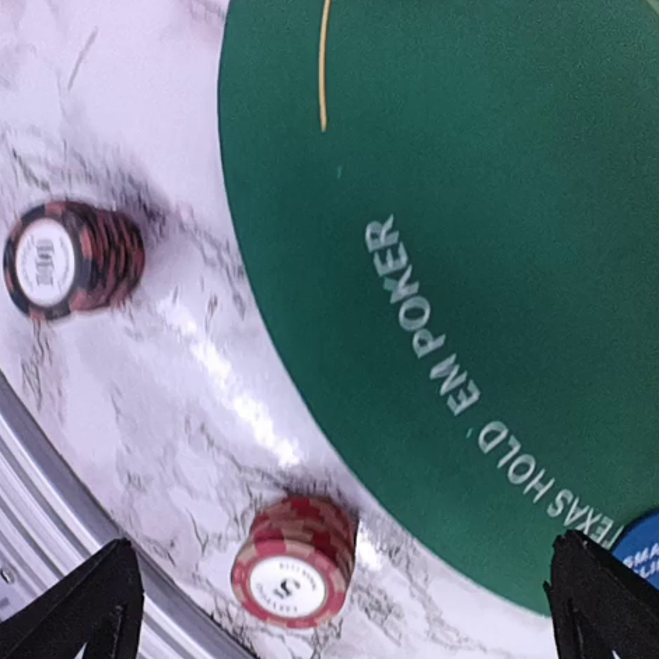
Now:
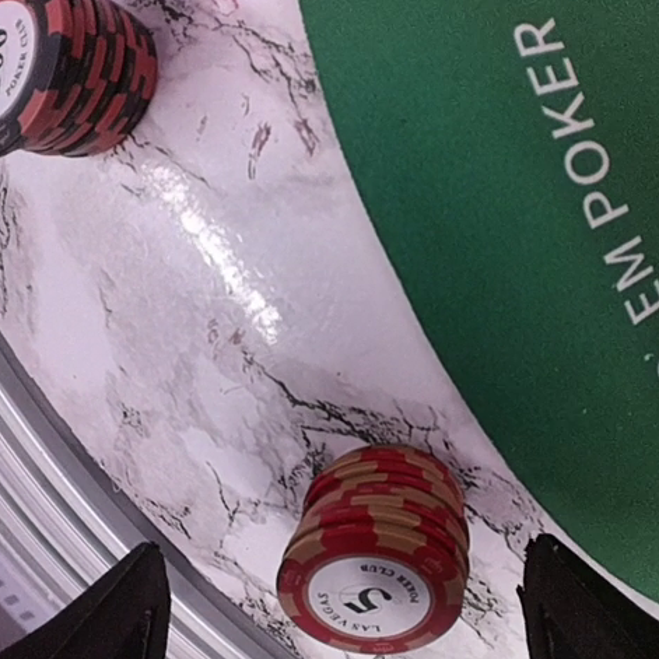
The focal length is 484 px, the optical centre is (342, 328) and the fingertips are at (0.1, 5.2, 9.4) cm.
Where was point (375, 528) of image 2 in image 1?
[285, 541]
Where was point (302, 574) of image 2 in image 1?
[245, 572]
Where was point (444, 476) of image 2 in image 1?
[337, 513]
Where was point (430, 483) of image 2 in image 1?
[324, 516]
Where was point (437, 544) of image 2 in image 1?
[323, 551]
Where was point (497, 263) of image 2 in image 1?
[359, 380]
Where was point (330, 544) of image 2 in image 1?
[260, 552]
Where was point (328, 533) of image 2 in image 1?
[258, 545]
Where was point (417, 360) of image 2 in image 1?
[316, 441]
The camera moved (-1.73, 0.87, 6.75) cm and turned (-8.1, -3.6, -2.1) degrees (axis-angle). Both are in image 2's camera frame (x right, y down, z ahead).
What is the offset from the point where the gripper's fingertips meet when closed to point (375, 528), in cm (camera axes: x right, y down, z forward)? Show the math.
Match in image 1: (285, 541)
Lens distortion: too large to triangulate
Estimated depth ~ 8.5 cm
Right of the camera ~ 0.6 cm
Down from the camera ~ 3.7 cm
Offset = (right, down, depth) - fingertips = (0.6, 3.7, 8.5) - (0.1, 5.2, 9.4) = (0.5, -1.5, -0.9) cm
If I closed now, would that point be between the fingertips? maybe
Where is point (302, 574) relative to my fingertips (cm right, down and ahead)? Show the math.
Match in image 1: (245, 572)
Lens distortion: too large to triangulate
Estimated depth ~ 8.9 cm
Right of the camera ~ -0.8 cm
Down from the camera ~ 5.0 cm
Offset = (right, down, depth) - fingertips = (-0.8, 5.0, 8.9) - (0.1, 5.2, 9.4) = (-0.9, -0.2, -0.5) cm
If I closed now, would that point be between the fingertips? yes
